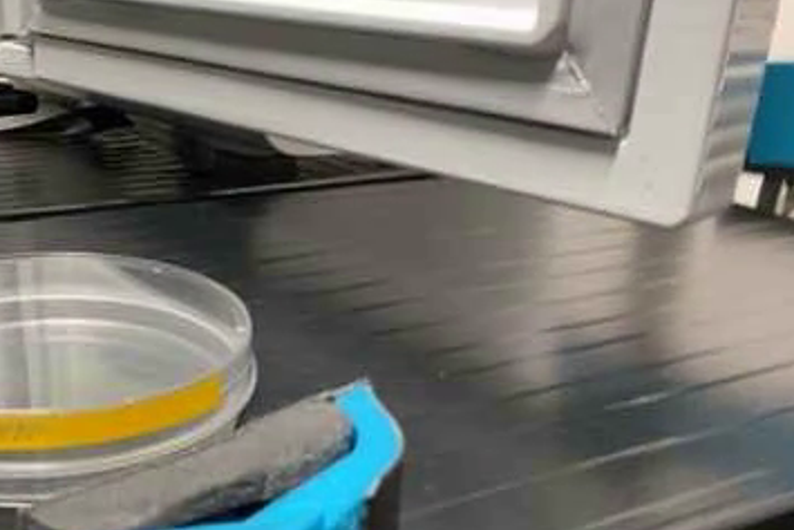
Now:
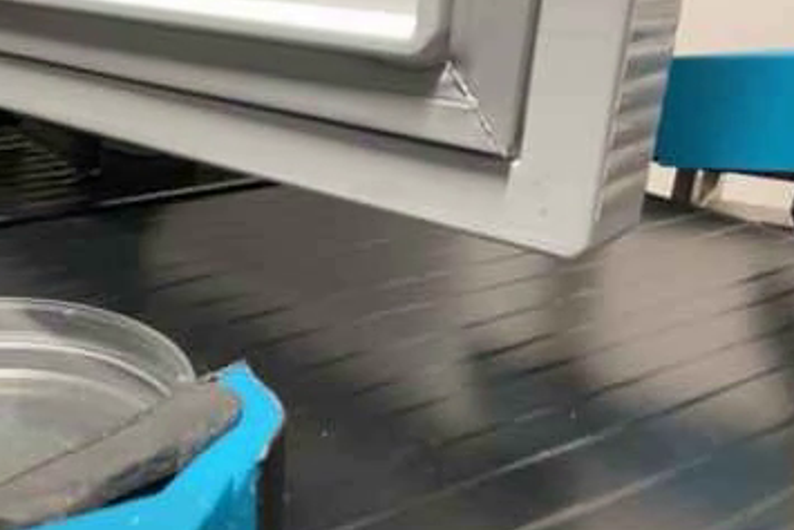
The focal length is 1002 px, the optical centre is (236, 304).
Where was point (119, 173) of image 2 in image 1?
[229, 169]
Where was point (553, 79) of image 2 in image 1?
[661, 66]
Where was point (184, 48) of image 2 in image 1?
[314, 44]
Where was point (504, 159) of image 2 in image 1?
[613, 139]
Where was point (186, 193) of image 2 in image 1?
[294, 187]
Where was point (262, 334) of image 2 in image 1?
[377, 299]
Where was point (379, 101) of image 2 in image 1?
[497, 88]
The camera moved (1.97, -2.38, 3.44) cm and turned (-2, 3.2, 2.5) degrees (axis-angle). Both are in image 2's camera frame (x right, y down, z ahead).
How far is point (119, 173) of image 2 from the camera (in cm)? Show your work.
In image 1: (229, 169)
Lens distortion: small
Corrected for the turn = (229, 169) rotated by (2, -3.2, -2.5) degrees = (166, 135)
Shift in x = 166 − 119 = 47 px
Pixels from centre = 166 − 236 = -70 px
Depth = (focal length × move right − pixels from centre × move ahead) ÷ shift = (1002 × 1.97 − (-70) × 3.44) ÷ 47 = (1973.94 − (-240.8)) ÷ 47 = 2214.74 ÷ 47 = 47.1 cm
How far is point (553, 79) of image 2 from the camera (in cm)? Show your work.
In image 1: (661, 66)
Lens distortion: small
Corrected for the turn = (661, 66) rotated by (2, -3.2, -2.5) degrees = (589, 17)
Shift in y = 17 − 79 = -62 px
Pixels from centre = 17 − 304 = -287 px
Depth = (focal length × move down − pixels from centre × move ahead) ÷ shift = (1002 × (-2.38) − (-287) × 3.44) ÷ (-62) = (-2384.76 − (-987.28)) ÷ (-62) = -1397.48 ÷ (-62) = 22.5 cm
